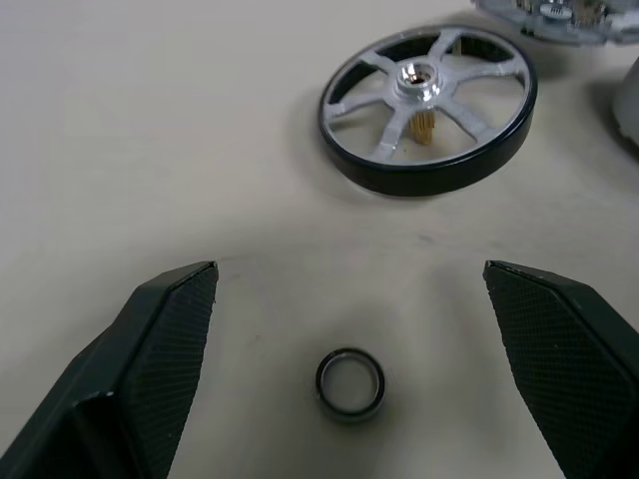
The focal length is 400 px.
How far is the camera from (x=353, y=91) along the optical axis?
17.5 centimetres

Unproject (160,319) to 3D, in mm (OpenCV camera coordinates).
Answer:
(-27, 13, 67)

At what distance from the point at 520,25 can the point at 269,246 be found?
148 millimetres

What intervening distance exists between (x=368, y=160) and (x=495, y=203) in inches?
2.00

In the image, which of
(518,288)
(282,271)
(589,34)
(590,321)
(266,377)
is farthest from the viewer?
(589,34)

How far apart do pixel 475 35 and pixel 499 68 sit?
0.024 metres

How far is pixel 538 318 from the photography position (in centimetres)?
7.8

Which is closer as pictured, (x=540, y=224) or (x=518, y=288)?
(x=518, y=288)

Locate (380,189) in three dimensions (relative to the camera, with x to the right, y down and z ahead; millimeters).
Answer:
(23, -19, 148)

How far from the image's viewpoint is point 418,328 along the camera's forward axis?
118 millimetres

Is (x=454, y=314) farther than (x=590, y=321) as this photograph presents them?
Yes

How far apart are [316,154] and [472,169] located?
0.063m

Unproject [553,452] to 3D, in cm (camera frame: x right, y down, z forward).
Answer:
(4.4, 3.9, 7.2)

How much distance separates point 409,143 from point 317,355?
9.9 centimetres

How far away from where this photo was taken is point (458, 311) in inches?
4.71

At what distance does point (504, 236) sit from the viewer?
5.44 inches

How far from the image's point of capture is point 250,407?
10.3cm

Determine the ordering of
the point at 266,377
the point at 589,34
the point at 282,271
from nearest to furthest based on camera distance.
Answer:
the point at 266,377 → the point at 282,271 → the point at 589,34

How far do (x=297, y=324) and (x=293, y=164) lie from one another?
0.071 m

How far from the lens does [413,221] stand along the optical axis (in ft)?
0.471

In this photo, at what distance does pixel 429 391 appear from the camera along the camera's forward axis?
0.348 feet

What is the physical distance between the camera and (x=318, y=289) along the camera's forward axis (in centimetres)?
12.8

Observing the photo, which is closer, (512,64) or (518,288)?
(518,288)
